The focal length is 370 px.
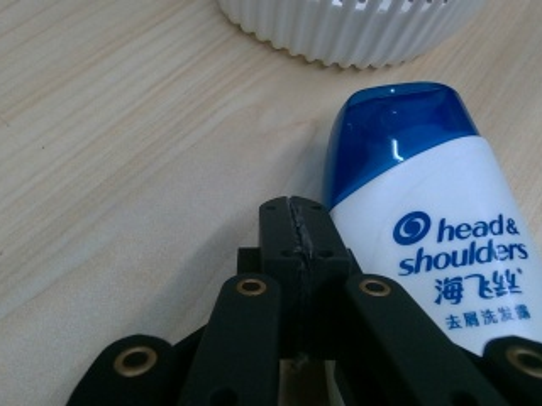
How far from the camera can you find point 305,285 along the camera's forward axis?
76mm

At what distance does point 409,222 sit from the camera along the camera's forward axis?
0.311ft

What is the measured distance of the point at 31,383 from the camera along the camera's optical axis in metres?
0.10

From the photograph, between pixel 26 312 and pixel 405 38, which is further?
pixel 405 38

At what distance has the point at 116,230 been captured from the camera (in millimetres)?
118

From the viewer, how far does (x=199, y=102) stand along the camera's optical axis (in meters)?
0.14

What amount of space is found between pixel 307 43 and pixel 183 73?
0.05 metres

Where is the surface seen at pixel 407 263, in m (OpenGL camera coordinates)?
(0.033, -0.014, -0.090)

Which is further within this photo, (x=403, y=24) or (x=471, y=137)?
(x=403, y=24)

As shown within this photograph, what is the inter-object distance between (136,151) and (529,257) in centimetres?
12.2

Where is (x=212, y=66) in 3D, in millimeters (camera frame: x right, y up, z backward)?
(-24, 56, -150)

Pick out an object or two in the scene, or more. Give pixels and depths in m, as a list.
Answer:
- blue cap (398, 127): 0.106 m

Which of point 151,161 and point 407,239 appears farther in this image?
point 151,161

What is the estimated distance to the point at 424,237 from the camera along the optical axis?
0.09m

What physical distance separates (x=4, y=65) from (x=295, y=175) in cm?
12.1

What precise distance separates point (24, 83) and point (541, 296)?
0.18 m

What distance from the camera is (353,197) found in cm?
9.5

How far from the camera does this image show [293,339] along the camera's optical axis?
0.257 ft
